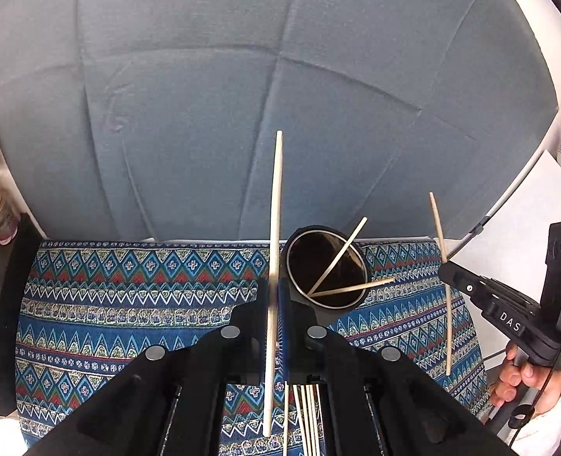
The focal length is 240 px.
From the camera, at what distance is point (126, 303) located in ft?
0.987

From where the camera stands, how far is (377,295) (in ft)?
1.477

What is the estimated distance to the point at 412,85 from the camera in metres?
0.227

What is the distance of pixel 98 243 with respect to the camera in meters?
0.336

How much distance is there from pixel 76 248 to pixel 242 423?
0.392m

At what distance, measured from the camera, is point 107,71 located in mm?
149

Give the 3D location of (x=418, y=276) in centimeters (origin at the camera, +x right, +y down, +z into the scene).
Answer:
(34.4, 11.9, 51.9)

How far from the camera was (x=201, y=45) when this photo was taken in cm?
16.1

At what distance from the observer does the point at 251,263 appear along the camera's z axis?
0.407 metres

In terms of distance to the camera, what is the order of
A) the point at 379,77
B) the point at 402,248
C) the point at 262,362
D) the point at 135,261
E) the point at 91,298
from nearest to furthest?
1. the point at 262,362
2. the point at 379,77
3. the point at 91,298
4. the point at 135,261
5. the point at 402,248

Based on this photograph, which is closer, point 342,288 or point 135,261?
point 342,288

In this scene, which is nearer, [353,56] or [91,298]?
[353,56]

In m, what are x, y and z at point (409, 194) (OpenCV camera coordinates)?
(0.248, -0.064, 0.411)

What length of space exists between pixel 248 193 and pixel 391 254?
381 mm

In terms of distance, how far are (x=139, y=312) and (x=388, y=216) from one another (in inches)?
19.17

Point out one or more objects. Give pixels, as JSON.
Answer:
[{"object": "black cup", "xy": [327, 269]}]

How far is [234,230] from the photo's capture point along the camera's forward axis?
1.312ft

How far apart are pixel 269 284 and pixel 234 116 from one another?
0.189 metres
